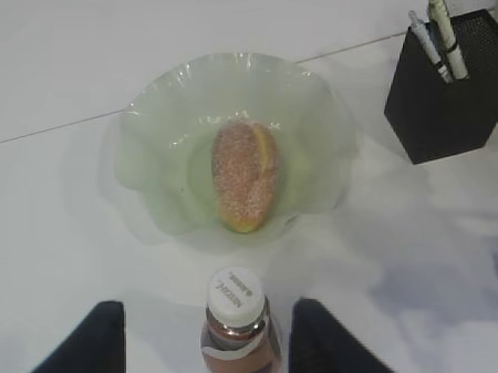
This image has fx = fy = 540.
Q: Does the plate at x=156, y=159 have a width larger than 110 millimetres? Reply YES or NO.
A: YES.
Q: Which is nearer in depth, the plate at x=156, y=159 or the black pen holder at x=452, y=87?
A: The black pen holder.
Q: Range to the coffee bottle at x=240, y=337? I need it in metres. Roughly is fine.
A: 0.31 metres.
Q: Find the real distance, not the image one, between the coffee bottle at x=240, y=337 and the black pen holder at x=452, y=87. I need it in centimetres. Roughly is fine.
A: 28 centimetres.
